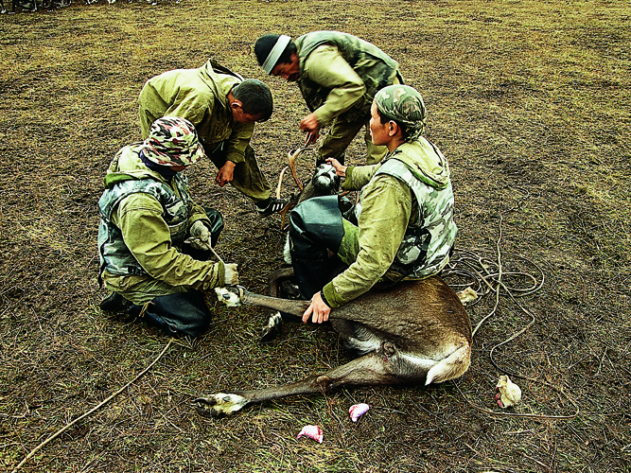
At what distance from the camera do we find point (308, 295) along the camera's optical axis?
10.5ft

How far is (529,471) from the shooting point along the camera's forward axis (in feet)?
8.04

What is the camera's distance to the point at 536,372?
9.73 ft

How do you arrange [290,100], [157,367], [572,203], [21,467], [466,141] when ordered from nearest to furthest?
1. [21,467]
2. [157,367]
3. [572,203]
4. [466,141]
5. [290,100]

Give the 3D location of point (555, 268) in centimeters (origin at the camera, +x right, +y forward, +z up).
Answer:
(203, 385, -27)

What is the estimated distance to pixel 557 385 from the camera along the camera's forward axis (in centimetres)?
288

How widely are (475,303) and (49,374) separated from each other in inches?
116

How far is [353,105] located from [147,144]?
5.68ft

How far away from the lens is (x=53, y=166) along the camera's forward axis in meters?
5.26

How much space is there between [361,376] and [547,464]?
1104mm

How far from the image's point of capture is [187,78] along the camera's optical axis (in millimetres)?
3555

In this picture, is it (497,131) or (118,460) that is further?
(497,131)

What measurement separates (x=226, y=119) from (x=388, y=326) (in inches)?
84.2

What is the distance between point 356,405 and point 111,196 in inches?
74.5

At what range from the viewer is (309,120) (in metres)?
3.65

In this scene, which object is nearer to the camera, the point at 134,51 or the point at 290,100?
the point at 290,100

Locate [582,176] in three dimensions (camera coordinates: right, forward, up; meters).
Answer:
(3.02, 5.15, 0.68)

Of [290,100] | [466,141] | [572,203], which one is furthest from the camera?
[290,100]

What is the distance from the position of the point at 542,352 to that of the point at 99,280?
3097 mm

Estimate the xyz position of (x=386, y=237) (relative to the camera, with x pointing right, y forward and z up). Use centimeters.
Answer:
(38, 247, -1)

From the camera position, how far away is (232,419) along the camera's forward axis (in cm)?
268

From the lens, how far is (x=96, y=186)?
16.1ft

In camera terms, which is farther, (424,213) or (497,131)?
(497,131)
